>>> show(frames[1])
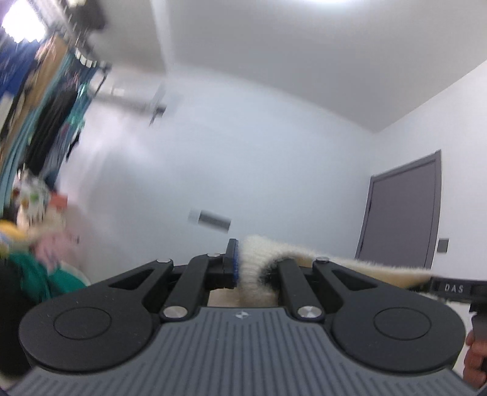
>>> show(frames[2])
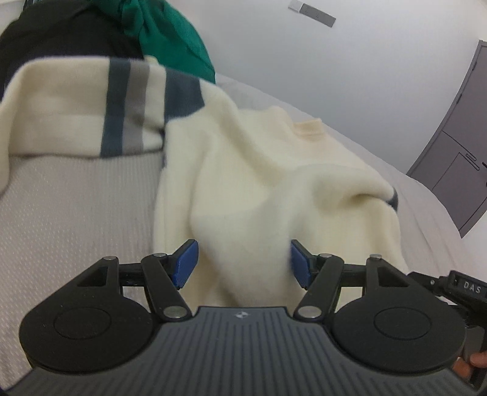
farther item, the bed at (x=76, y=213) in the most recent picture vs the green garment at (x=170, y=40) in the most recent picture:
green garment
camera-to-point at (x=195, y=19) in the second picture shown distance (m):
1.37
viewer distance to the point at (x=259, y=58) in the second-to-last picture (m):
1.87
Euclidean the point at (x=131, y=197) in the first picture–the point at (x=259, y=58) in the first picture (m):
1.74
